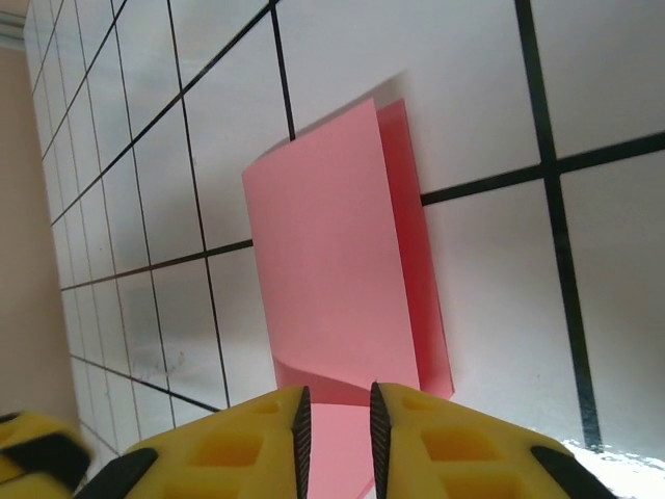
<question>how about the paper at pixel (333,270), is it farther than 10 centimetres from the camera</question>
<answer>Yes</answer>
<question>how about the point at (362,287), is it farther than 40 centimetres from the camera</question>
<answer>No</answer>
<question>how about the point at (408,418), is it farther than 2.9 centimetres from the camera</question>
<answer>Yes</answer>
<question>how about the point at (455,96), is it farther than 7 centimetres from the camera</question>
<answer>Yes</answer>
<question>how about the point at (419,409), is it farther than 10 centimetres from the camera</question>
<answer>No</answer>
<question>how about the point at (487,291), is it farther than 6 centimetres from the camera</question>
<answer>Yes</answer>
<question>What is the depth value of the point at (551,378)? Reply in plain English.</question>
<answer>It's 10.9 centimetres away.</answer>
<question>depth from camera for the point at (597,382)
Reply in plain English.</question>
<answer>10.1 centimetres.</answer>
